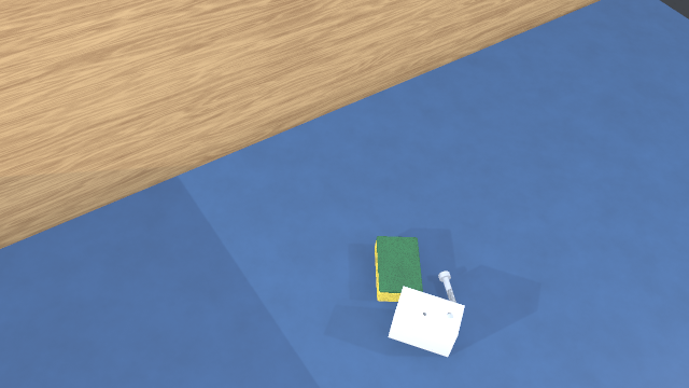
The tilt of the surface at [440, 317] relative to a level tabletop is 1 deg.
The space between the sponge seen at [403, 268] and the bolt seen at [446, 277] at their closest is 3.4 cm.
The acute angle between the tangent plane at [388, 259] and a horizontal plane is 0 deg.
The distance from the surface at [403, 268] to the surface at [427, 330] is 12.6 cm.
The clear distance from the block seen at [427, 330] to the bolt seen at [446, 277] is 2.6 cm.
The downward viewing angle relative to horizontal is 50 deg.
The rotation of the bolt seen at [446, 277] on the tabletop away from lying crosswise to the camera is 79 deg.
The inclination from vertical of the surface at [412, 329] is 0 deg.
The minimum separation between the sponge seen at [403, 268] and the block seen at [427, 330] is 1.3 cm.
